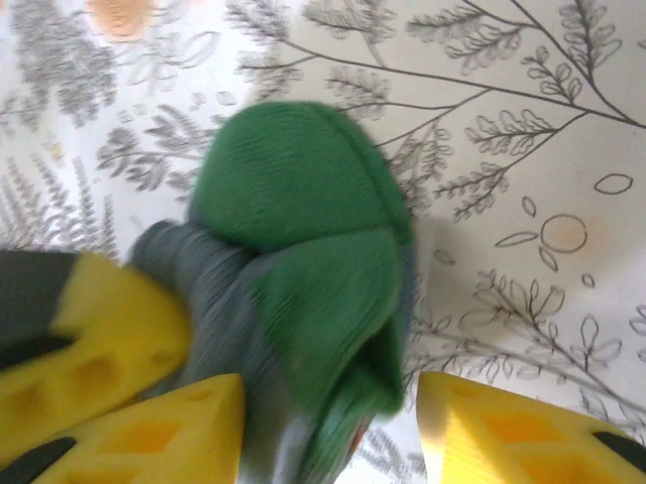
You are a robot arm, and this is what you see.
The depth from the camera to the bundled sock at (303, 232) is 11 cm.
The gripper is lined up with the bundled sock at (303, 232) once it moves 1 cm to the left and 3 cm up.
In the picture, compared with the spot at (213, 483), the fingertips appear higher.
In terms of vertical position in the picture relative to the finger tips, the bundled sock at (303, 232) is further up.
